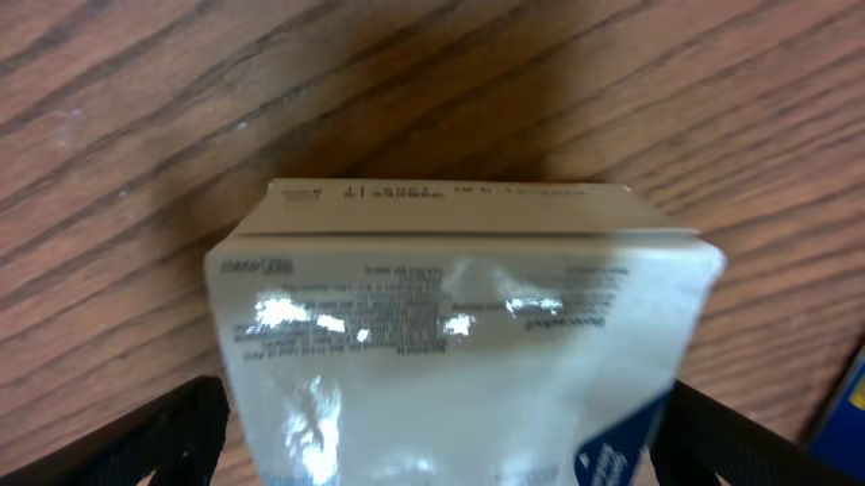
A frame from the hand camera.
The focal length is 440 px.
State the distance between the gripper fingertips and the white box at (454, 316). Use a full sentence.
The white box at (454, 316) is located 3.2 cm from the end effector's fingertips.
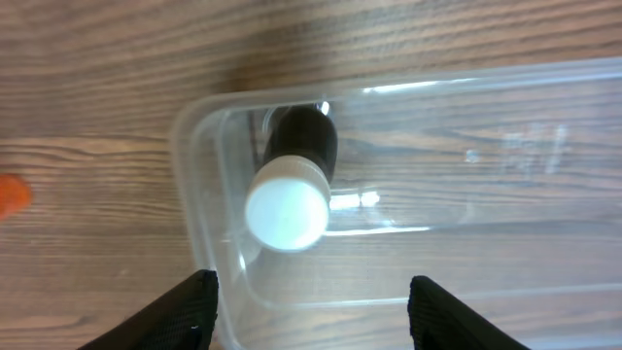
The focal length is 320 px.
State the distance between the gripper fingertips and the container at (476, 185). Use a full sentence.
The container at (476, 185) is located 17.7 cm from the end effector's fingertips.
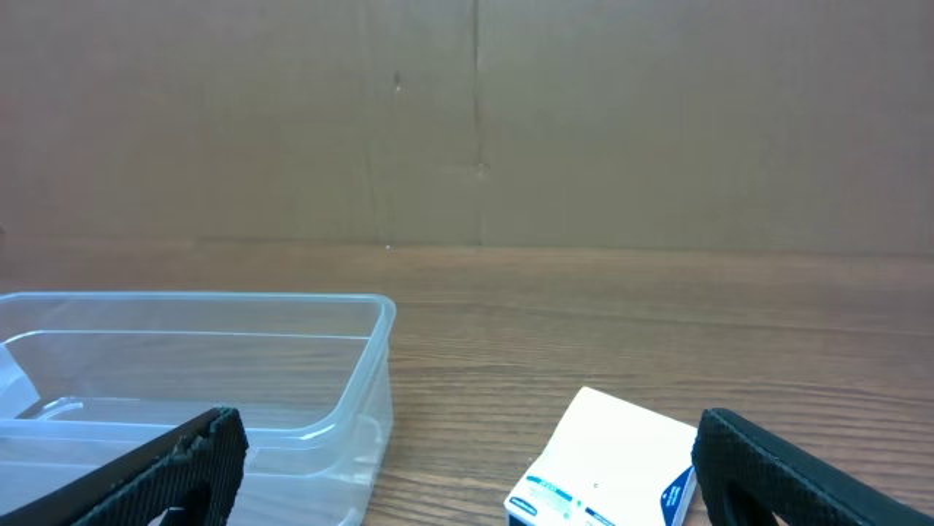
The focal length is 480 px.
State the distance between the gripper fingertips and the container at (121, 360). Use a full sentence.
The container at (121, 360) is located 40.6 cm from the end effector's fingertips.
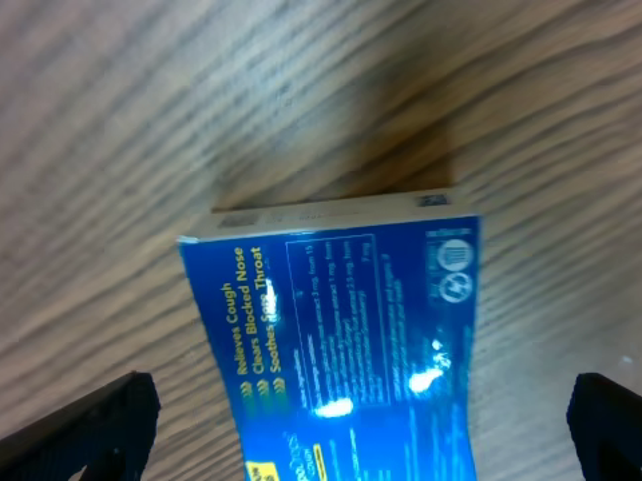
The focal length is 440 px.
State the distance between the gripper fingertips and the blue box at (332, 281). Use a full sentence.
The blue box at (332, 281) is located 3.4 cm from the end effector's fingertips.
